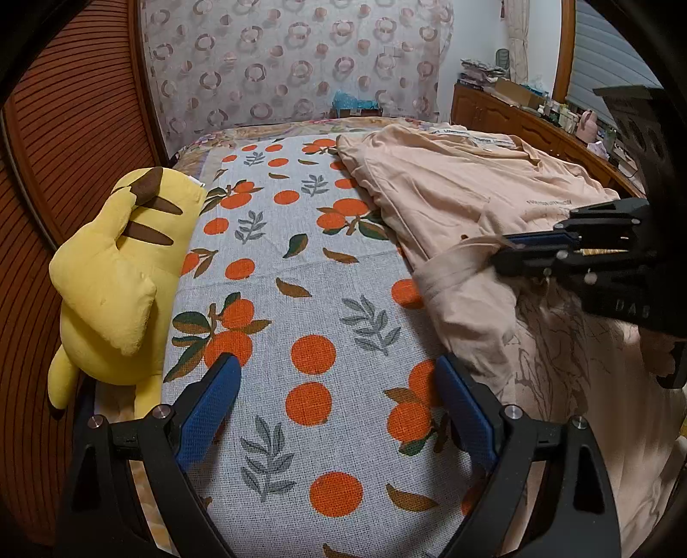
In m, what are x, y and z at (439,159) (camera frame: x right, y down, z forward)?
(0.106, -0.133, 0.236)

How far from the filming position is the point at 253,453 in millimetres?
88

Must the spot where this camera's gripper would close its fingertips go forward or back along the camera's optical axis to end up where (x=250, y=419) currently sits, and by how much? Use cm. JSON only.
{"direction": "back", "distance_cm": 3.3}

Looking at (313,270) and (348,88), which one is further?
(348,88)

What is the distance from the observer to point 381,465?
3.42 inches

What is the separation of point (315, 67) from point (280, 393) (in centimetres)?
197.7

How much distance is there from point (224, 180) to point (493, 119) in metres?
1.96

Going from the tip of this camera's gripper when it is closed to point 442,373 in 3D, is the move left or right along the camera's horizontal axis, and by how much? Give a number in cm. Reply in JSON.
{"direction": "right", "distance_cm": 4.4}

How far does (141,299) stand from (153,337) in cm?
5.9

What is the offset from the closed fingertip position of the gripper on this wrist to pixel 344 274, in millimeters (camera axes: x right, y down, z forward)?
(5, -43, 17)

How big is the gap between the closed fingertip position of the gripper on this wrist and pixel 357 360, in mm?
17

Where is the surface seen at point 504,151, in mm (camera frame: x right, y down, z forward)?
(236, -193, 282)

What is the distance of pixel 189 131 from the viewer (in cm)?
145.6

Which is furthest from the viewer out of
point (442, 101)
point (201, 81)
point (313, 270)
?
point (442, 101)

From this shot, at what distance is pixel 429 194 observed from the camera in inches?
7.34

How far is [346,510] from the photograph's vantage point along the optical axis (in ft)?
0.24

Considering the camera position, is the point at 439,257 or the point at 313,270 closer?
the point at 439,257

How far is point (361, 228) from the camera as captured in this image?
173 mm

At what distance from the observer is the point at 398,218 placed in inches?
6.60

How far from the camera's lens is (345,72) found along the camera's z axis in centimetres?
139.4

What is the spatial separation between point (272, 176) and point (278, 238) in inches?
3.59

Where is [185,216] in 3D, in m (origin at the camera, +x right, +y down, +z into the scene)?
(-0.247, -0.118, 0.372)

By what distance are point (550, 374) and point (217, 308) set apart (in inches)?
7.14

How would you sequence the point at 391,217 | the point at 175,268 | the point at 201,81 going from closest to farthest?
the point at 391,217
the point at 175,268
the point at 201,81

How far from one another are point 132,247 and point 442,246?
0.38 metres

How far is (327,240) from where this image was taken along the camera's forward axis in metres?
0.17

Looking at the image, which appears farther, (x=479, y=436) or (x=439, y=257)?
(x=439, y=257)
